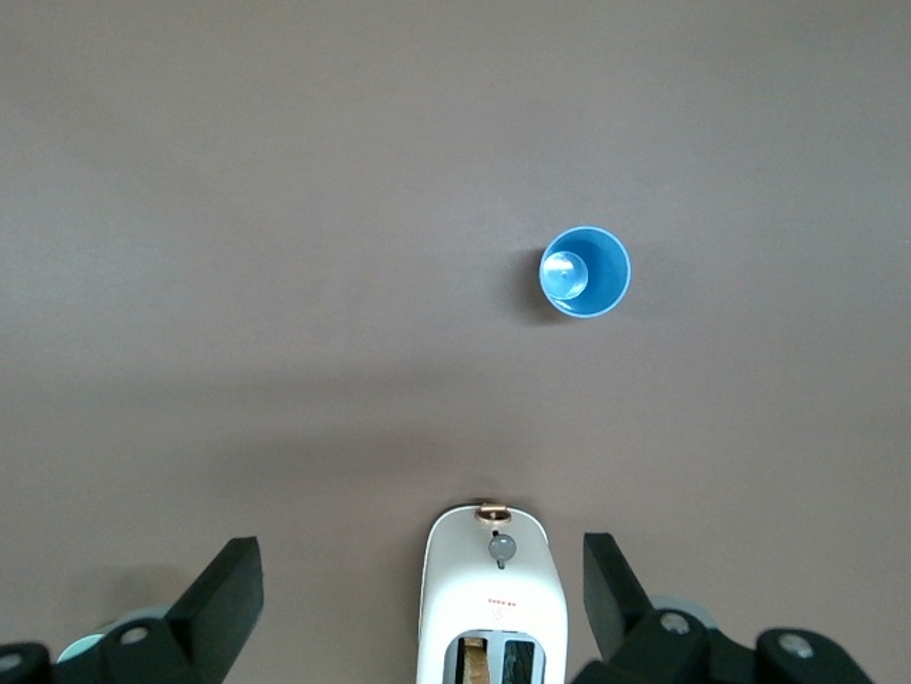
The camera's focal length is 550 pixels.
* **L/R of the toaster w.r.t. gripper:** right
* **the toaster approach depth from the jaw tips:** 0.289 meters
